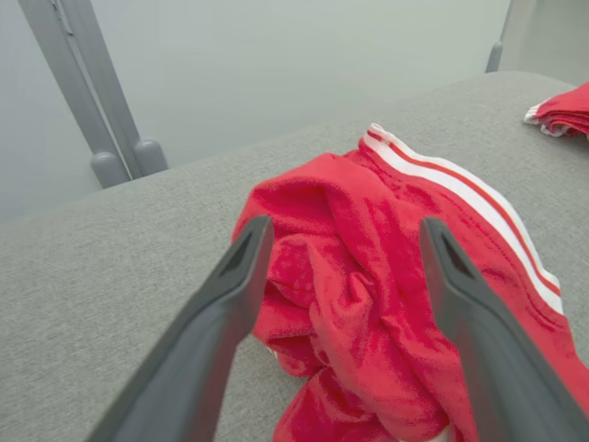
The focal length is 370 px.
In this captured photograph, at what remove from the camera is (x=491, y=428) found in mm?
59

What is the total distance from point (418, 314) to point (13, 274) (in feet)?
0.892

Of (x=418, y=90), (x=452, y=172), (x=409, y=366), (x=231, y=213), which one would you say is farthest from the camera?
(x=418, y=90)

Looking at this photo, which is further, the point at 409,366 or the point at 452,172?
the point at 452,172

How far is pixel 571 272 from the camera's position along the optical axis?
0.228 m

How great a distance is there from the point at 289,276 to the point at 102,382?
5.00 inches

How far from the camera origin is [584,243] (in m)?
0.246

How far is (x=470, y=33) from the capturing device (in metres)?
0.888

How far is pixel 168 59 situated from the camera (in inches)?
22.93

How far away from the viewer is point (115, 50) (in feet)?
1.775

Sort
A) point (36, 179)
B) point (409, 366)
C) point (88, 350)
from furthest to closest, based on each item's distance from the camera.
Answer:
point (36, 179) → point (88, 350) → point (409, 366)

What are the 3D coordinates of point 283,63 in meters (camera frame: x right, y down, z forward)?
(-0.021, -0.294, 0.681)

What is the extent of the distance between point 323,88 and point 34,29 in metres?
0.480

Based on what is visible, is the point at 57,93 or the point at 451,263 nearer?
the point at 451,263

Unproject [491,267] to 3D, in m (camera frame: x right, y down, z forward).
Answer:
(0.075, 0.018, 0.134)

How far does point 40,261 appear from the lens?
27.5 cm

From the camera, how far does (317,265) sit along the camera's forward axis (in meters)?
0.144

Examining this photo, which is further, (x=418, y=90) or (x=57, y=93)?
(x=418, y=90)

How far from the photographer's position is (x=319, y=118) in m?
0.797

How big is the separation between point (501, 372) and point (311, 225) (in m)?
0.109

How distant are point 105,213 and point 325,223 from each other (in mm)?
224

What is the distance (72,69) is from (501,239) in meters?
0.596

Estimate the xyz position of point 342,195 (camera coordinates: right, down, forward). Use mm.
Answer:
(20, -11, 151)
